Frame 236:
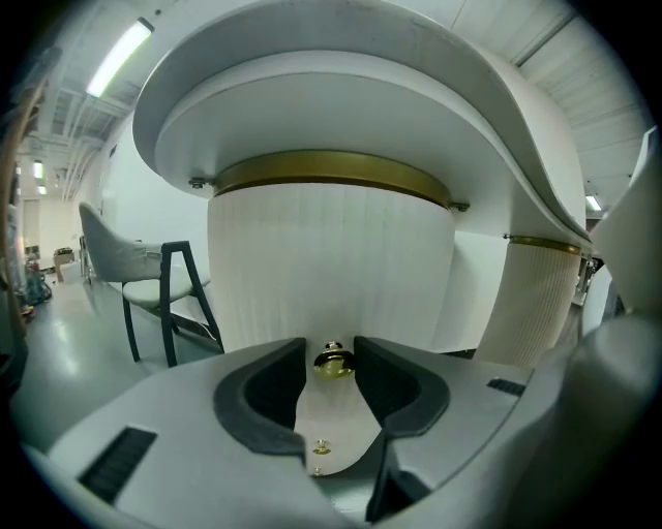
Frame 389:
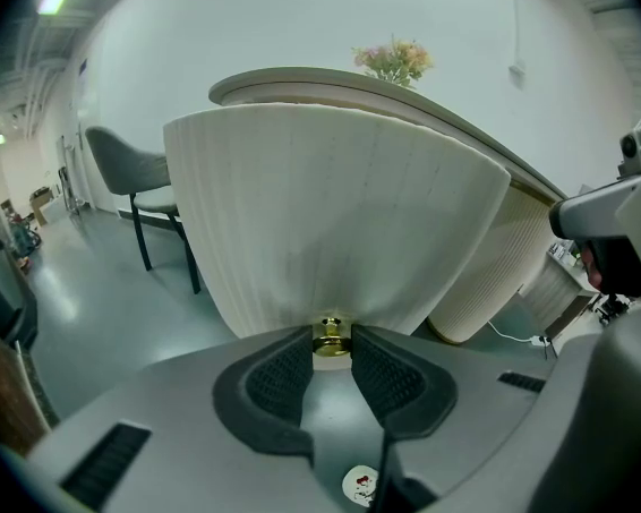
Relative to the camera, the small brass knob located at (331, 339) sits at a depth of 0.099 metres.
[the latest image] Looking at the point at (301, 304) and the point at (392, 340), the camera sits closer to the point at (392, 340).
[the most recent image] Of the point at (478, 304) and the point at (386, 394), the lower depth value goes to the point at (386, 394).
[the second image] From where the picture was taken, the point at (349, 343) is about 0.100 metres away.
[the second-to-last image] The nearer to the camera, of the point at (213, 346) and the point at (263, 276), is the point at (263, 276).
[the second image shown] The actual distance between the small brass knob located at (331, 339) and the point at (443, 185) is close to 0.102 metres.
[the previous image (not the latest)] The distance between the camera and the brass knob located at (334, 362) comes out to 0.093 metres.
